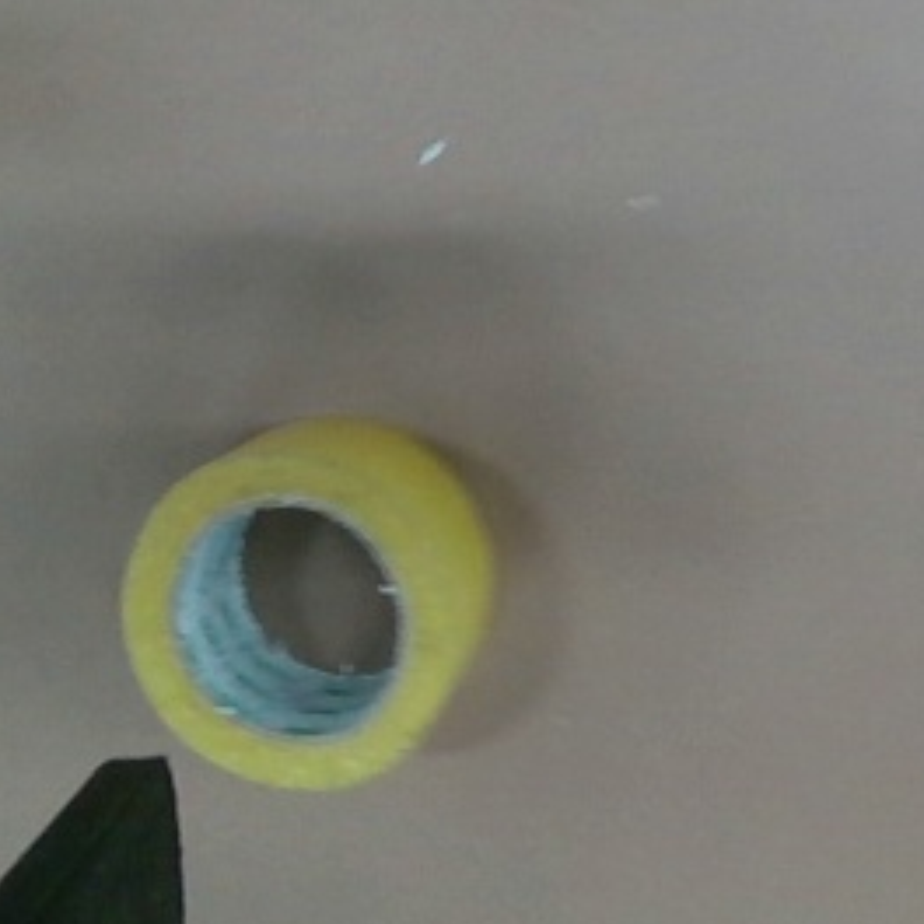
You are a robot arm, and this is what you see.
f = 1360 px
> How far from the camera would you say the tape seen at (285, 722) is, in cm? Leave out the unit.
42.0
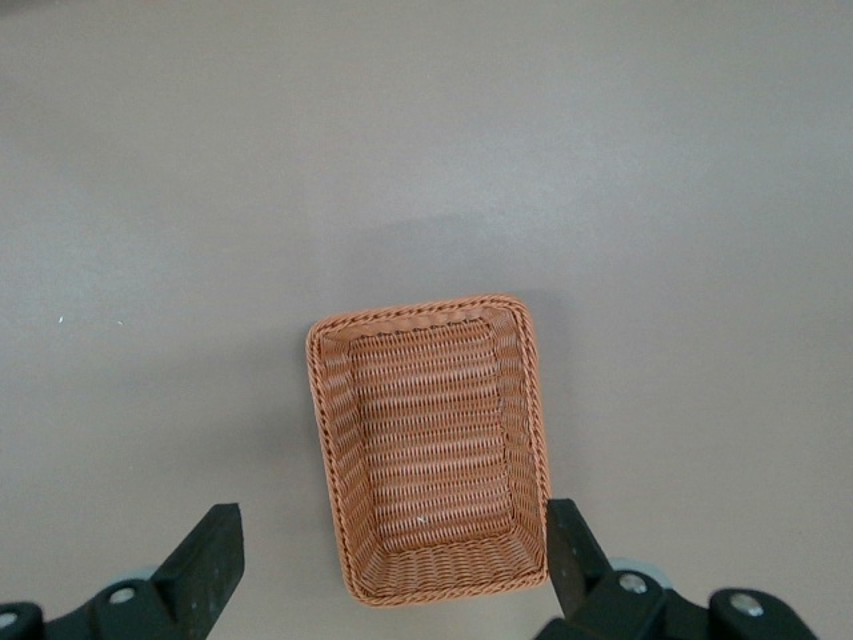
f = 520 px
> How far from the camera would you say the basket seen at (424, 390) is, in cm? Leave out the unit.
60.7
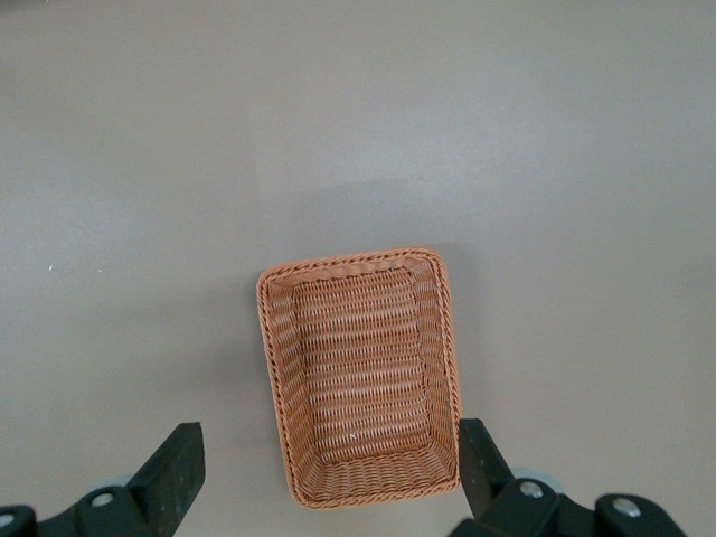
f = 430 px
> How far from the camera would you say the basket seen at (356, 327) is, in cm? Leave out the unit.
60.7
